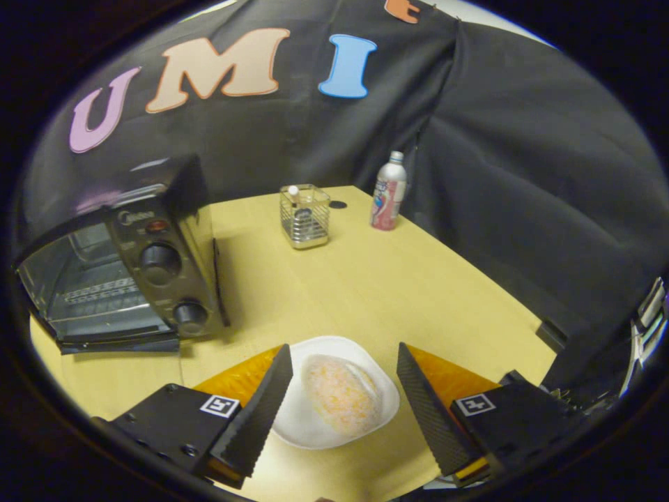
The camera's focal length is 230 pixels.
- Work out which of the orange mat at column 234, row 380 and the orange-speckled crust at column 340, row 394 is closer to the camera. Answer in a sentence.
- It's the orange mat.
- Quick one: the round white glossy plate at column 306, row 428 or the light wood-grain counter at column 346, row 293, which is farther out from the camera? Tell me briefly.
- Probably the light wood-grain counter.
- How far off is the spot at pixel column 318, row 127 from whoever took this picture? Answer in a sentence.
- Its depth is about 57.5 cm.
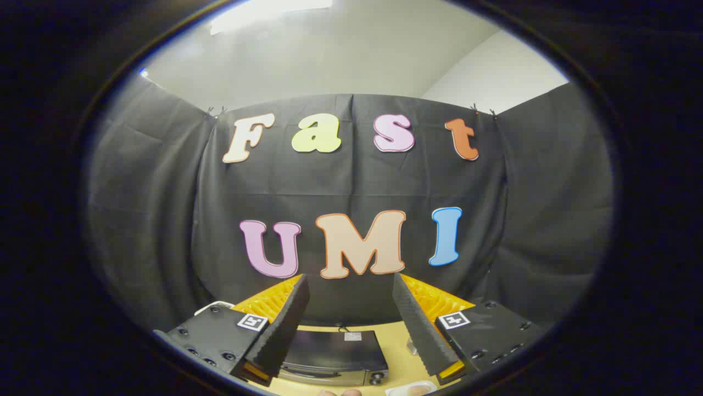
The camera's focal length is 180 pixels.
- Work out which of the spot at pixel column 462, row 94 and the spot at pixel column 444, row 150 is closer to the camera. Answer in a sentence.
- It's the spot at pixel column 444, row 150.
- Quick one: the spot at pixel column 238, row 252 or the spot at pixel column 406, row 75, which is farther out from the camera? Tell me briefly.
- Probably the spot at pixel column 406, row 75.
- How far off is the spot at pixel column 217, row 198 from whoever took this picture? Answer in a sentence.
- Its depth is about 70.0 cm.
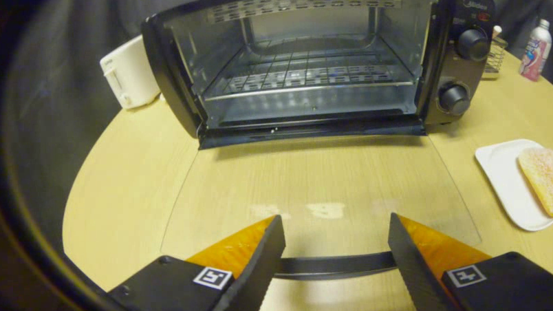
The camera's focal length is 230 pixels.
- Work out which of the black toaster oven at column 448, row 16 and the white plate at column 506, row 174 is closer to the camera. Answer in a sentence.
- It's the black toaster oven.
- Quick one: the spot at pixel column 175, row 183 or the spot at pixel column 492, row 20, which is farther out from the camera? Tell me briefly.
- Probably the spot at pixel column 175, row 183.
- How far off is the spot at pixel column 207, row 242 from whoever took this picture? Answer in a sentence.
- Its depth is about 21.2 cm.
